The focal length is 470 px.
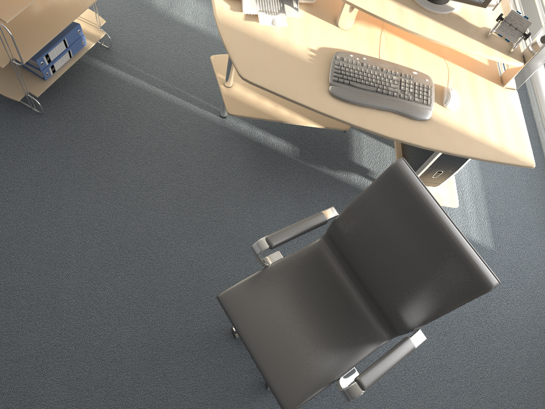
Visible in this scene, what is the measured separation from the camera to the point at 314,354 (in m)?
1.71

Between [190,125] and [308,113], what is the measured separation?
676 millimetres

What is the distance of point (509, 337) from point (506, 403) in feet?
1.08

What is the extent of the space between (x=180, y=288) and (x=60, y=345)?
566 mm

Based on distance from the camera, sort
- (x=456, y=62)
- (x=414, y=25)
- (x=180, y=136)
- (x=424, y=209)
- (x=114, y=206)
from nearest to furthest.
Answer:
(x=424, y=209)
(x=414, y=25)
(x=456, y=62)
(x=114, y=206)
(x=180, y=136)

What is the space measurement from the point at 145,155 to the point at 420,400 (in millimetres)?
1851

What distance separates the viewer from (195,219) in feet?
7.95

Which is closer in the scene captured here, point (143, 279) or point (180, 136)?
point (143, 279)

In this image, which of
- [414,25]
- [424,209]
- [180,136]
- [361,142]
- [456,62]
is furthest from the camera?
[361,142]

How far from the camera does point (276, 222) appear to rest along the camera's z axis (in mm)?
2502

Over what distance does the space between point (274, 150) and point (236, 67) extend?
79 centimetres

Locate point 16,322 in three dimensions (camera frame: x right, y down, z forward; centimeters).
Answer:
(-112, 52, 207)

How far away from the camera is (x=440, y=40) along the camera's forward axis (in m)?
2.02

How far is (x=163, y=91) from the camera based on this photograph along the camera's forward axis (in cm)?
272

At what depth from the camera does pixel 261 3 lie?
2131 millimetres

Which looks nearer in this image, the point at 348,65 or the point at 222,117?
the point at 348,65

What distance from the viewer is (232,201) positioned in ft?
8.23

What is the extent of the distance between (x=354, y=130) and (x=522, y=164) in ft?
3.45

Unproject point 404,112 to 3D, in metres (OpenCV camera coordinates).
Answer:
(0.56, -0.39, 2.00)

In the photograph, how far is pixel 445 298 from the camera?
1.51m

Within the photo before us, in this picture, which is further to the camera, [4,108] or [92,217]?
[4,108]

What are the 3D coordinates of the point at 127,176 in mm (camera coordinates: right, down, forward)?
(-755, -148, 2456)

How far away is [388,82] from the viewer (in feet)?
6.72
